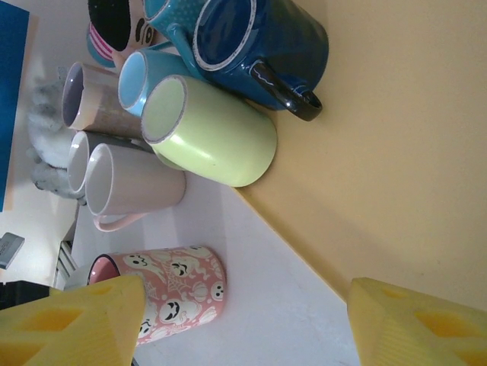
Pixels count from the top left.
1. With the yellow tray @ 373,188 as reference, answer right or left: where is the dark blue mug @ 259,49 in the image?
Left.
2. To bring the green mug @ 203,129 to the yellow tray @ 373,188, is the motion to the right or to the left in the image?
Right.
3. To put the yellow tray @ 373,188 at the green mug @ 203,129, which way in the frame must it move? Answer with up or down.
Up.
